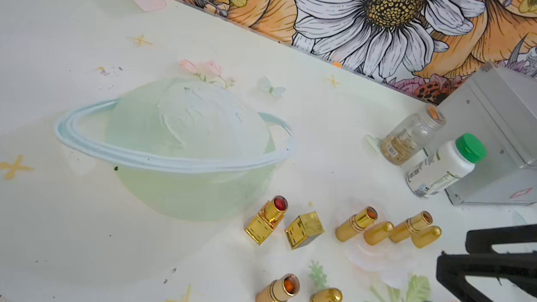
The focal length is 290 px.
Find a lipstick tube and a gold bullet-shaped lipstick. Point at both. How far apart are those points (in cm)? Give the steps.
Lipstick tube: pixel (419, 221), depth ≈ 35.3 cm
Gold bullet-shaped lipstick: pixel (365, 217), depth ≈ 31.7 cm
Offset across the image ≈ 7.9 cm
Depth offset = 35.3 − 31.7 = 3.6 cm
Total distance = √(offset across the image² + depth offset²) = √(7.9² + 3.6²) = 8.7 cm
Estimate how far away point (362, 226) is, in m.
0.325
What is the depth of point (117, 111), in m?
0.324
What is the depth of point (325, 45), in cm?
59.6
